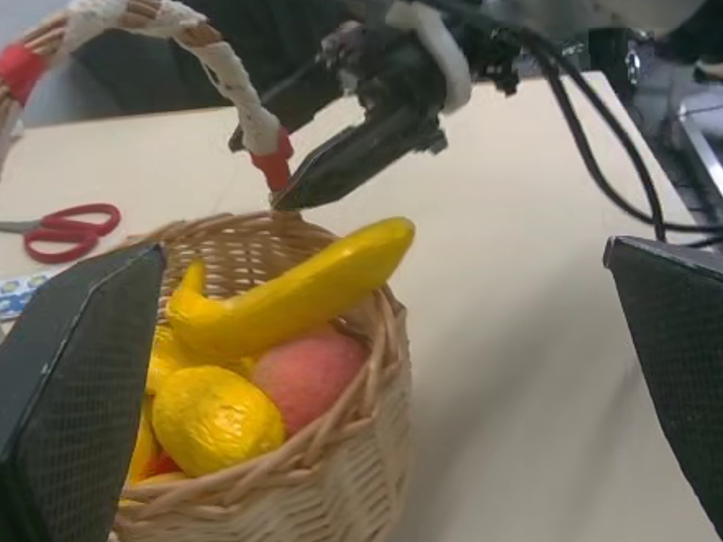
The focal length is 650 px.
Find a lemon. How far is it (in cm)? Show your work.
Location: (217, 423)
Edges: (156, 435), (266, 396)
Apparent span = √((266 − 156)² + (435 − 396)²) = 117 px
True span ≈ 5.0 cm
Distance from the camera = focal length × true span / apparent span = 650 × 5.0 / 117 = 27.8 cm
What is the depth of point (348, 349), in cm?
31.1
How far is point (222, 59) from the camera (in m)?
0.283
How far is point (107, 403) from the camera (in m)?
0.075
